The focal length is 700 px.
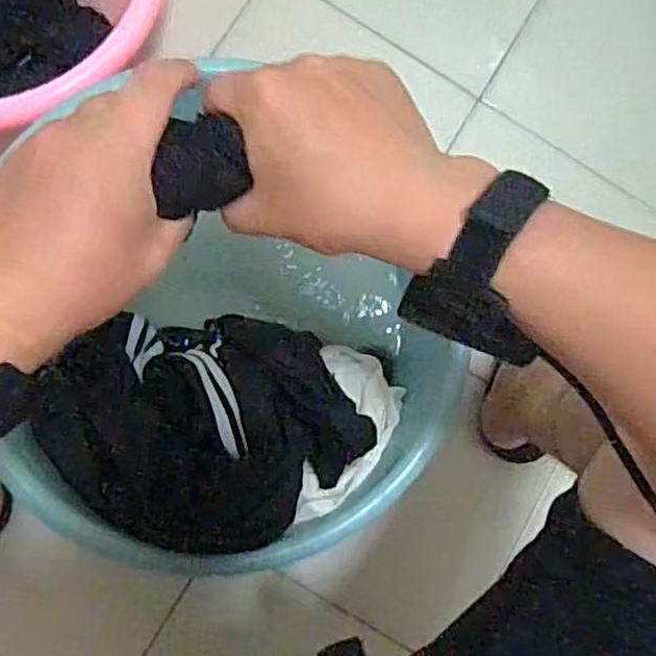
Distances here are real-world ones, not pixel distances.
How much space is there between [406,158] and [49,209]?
0.156 m

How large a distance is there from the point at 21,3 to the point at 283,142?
0.595 metres

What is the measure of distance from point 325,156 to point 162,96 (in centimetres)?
8.3

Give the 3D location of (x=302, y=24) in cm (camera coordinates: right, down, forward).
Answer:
(-3.1, -37.0, 83.2)

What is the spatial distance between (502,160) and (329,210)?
23.72 inches

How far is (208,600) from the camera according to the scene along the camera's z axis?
76.8cm

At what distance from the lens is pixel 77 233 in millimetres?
304

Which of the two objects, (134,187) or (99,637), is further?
(99,637)

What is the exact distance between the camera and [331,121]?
29.9 cm

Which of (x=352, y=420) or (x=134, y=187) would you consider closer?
(x=134, y=187)

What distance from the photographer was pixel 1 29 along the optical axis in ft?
2.404

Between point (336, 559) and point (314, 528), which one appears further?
point (336, 559)

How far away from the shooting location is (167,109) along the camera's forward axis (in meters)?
0.315

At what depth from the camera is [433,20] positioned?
0.865 meters

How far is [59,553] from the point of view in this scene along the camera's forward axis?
29.97 inches

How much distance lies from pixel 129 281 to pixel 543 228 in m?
0.189

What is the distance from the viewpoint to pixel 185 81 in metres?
0.326

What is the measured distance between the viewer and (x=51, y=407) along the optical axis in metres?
0.599

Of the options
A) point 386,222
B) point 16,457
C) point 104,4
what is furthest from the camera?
point 104,4

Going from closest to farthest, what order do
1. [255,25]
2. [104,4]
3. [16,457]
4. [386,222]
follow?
[386,222] < [16,457] < [104,4] < [255,25]

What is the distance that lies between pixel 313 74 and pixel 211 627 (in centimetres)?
63.5

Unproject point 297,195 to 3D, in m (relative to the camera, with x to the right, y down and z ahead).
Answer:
(-0.014, -0.059, 0.306)

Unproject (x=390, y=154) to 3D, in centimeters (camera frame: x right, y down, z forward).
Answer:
(2.7, -7.5, 29.7)
